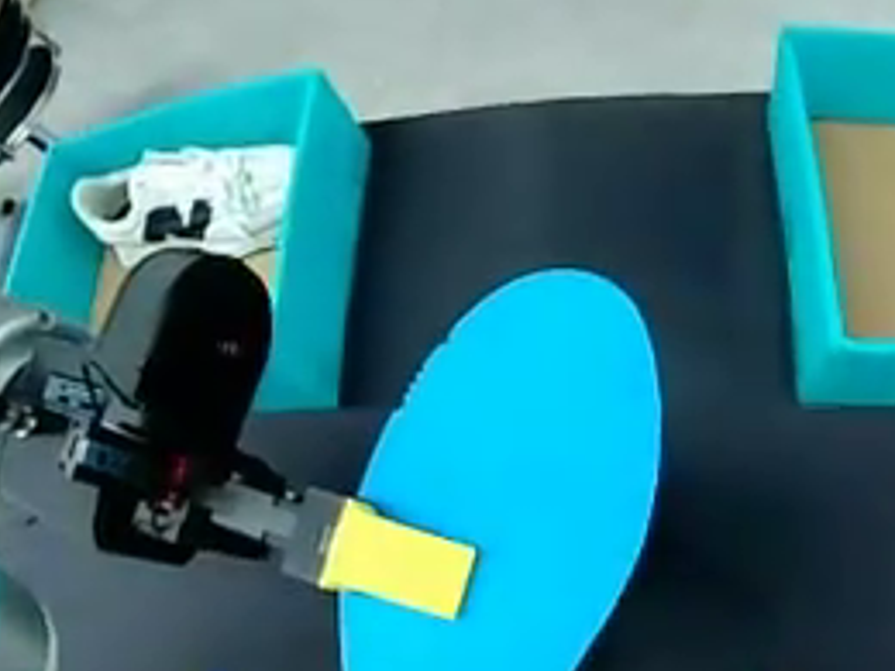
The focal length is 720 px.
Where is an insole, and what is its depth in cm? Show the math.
Location: (518, 449)
Endpoints: (350, 595), (576, 669)
Size in pixels = sqrt((576 - 350)**2 + (669 - 595)**2) = 238 px
True size ~ 7.1 cm
Distance = focal length * true size / size in pixels = 720 * 7.1 / 238 = 21.5 cm
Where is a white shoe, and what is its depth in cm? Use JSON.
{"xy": [222, 197], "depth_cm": 65.7}
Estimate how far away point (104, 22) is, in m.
2.155
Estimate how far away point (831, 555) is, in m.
0.544
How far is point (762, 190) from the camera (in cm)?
62.3
